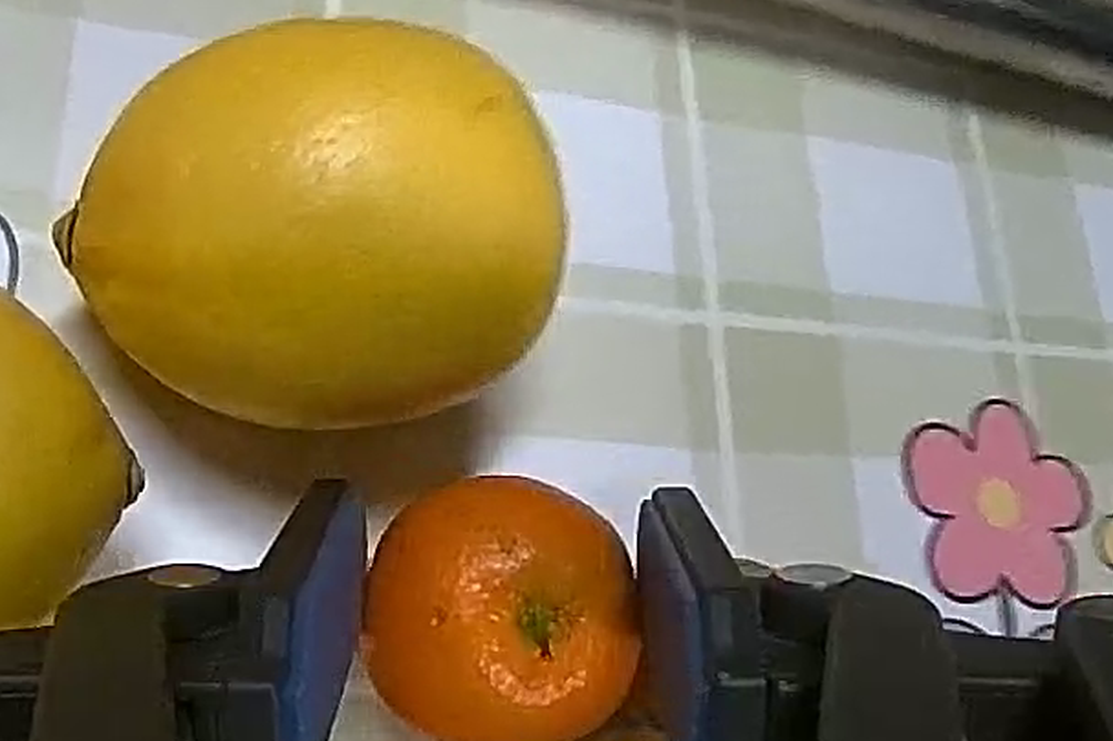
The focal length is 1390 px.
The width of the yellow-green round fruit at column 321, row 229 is 6.0 centimeters.
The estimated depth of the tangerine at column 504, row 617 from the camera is 13.5 centimeters.
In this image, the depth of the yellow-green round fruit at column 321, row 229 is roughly 14.5 centimeters.
